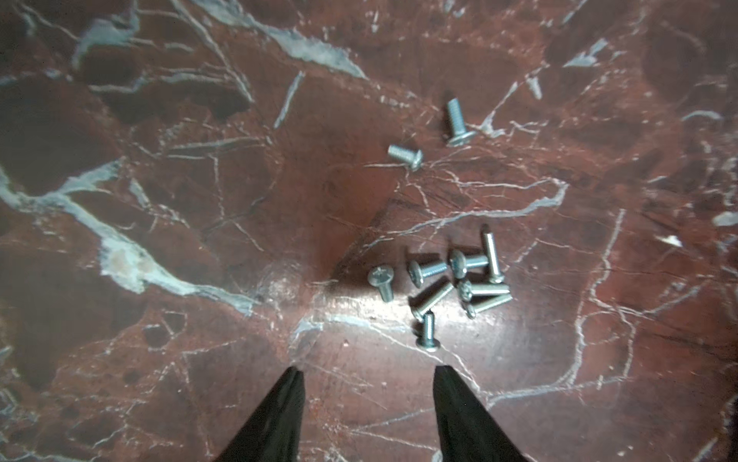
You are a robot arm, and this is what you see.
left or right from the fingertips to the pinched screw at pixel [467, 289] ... right
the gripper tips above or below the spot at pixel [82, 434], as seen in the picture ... above
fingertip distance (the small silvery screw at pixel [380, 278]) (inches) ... 1.5
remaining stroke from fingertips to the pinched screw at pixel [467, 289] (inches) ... 1.2
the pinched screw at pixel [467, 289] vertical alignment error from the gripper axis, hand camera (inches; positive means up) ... 0.5
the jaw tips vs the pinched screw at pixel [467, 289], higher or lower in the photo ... lower
